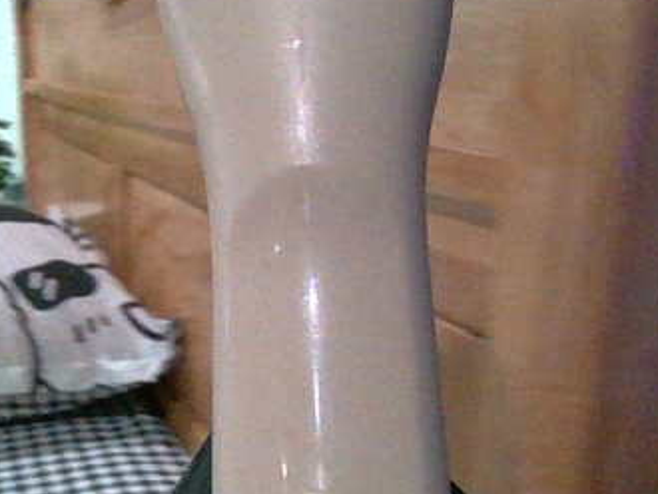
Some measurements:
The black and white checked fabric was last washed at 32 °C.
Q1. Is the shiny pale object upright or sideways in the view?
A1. It is upright in the view.

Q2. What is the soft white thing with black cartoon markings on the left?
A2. It looks like a pillow or cushion.

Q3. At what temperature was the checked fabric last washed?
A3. 32 °C

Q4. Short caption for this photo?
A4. Glossy beige object in front of wooden panelling

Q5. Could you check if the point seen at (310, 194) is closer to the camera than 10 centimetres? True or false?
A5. true

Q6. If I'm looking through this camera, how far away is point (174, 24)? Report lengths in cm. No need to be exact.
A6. 10 centimetres

